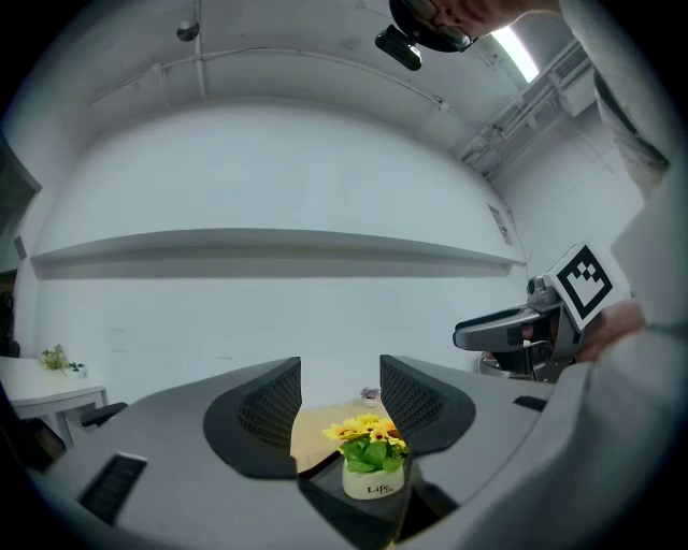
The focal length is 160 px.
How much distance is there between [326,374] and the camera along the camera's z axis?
642mm

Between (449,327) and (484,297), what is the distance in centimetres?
60.3

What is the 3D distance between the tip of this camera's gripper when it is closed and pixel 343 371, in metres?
0.669

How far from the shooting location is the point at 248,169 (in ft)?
2.190

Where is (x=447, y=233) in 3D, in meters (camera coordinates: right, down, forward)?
(0.704, -0.294, 0.971)

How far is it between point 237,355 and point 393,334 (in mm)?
737

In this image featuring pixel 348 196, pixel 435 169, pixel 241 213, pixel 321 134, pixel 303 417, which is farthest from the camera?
pixel 435 169

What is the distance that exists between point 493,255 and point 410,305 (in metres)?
1.077

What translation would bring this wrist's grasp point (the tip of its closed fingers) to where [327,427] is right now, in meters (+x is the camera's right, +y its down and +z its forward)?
(-0.064, 0.468, 0.333)

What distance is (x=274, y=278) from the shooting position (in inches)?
27.70

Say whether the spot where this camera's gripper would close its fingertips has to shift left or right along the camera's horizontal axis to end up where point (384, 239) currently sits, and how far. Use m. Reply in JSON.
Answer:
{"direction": "right", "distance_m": 0.195}

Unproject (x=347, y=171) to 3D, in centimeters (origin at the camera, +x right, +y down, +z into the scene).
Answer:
(2.5, -62.6, 86.0)

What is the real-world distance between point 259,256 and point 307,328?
0.403m

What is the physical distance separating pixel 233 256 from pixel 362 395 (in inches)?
33.12

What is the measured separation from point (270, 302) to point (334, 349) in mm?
352

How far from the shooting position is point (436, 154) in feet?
4.954

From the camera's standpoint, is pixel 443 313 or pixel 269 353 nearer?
pixel 269 353

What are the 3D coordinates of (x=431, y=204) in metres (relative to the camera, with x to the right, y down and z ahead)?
(0.631, -0.520, 1.027)

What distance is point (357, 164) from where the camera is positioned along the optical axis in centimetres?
91.4

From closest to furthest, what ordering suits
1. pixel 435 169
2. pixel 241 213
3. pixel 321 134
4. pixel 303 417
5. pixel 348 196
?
pixel 303 417
pixel 241 213
pixel 348 196
pixel 321 134
pixel 435 169

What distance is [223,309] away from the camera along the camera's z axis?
1.946 ft

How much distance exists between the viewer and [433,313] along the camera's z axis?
0.920 m

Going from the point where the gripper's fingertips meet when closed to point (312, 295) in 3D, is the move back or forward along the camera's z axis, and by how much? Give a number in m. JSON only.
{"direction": "forward", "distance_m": 0.622}

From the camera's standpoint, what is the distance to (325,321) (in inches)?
28.09

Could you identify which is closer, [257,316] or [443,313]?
[257,316]

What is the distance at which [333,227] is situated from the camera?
69.2cm

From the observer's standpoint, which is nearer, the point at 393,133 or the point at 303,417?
the point at 303,417
